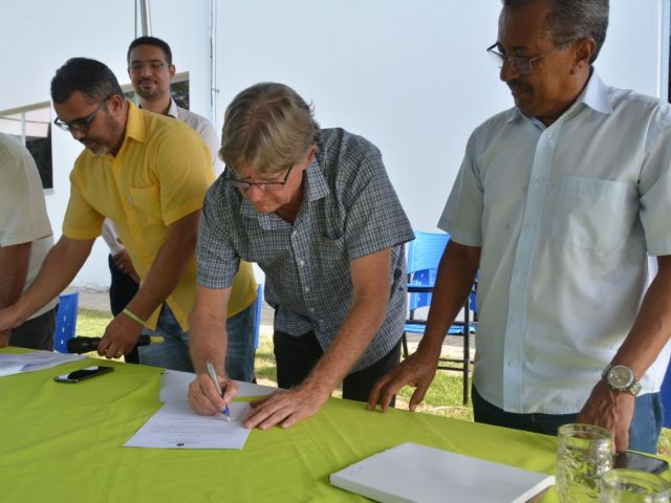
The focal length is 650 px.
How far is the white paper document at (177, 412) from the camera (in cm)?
135.5
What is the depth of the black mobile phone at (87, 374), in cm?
178.6
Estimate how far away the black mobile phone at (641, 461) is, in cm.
109.8
